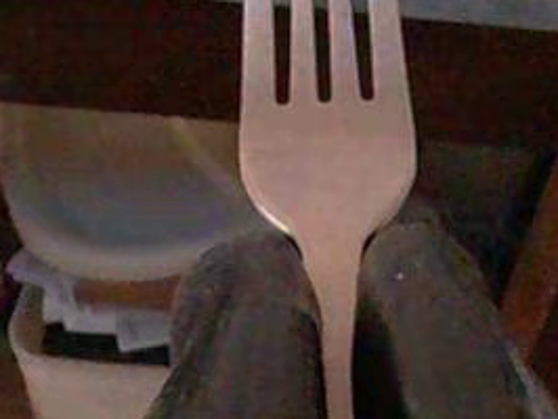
fork in frame: True.
lens-to-point at (32, 378) distance (cm): 85.5
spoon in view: False.
